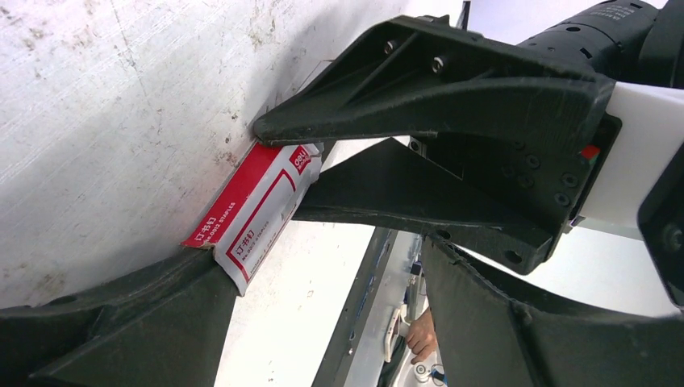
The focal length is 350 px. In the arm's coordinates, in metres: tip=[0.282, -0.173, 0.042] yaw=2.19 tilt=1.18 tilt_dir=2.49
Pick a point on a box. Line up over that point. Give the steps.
Box: at (250, 213)
Where the gripper would land: (250, 214)
Gap right in the image ~ -0.017 m
Gap up in the image ~ 0.019 m
Image right, in the arm's axes = (cos(yaw), sin(yaw)) = (cos(2.19), sin(2.19)) = (-0.580, 0.814)
Image up, in the arm's axes = (-sin(yaw), cos(yaw)) = (-0.814, -0.580)
Move = gap right * image right + gap up * image up = -0.017 * (-0.580, 0.814) + 0.019 * (-0.814, -0.580) = (-0.006, -0.025) m
Goal = tip + move = (0.282, -0.173) + (-0.006, -0.025) = (0.276, -0.198) m
Distance to move = sqrt((-0.006)**2 + (-0.025)**2) = 0.026 m
Lined up before the move (within 0.02 m)? 0.026 >= 0.02, so no
